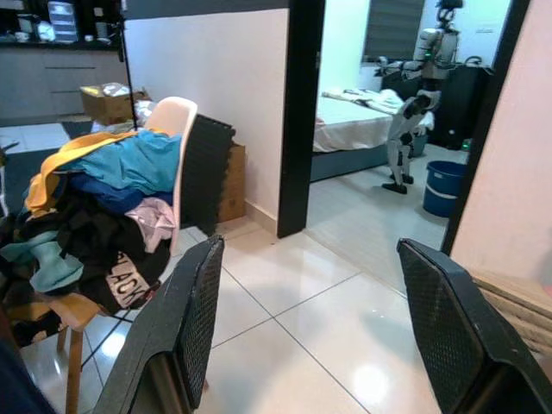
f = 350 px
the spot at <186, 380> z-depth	6.9 cm
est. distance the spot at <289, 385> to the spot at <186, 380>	97.4 cm
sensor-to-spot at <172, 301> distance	7.6 cm
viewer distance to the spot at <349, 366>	99.4 cm
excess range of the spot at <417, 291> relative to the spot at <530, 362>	2.9 cm
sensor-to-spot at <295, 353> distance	103.2 cm
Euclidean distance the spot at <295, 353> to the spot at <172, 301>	104.9 cm
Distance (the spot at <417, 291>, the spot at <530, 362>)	3.1 cm
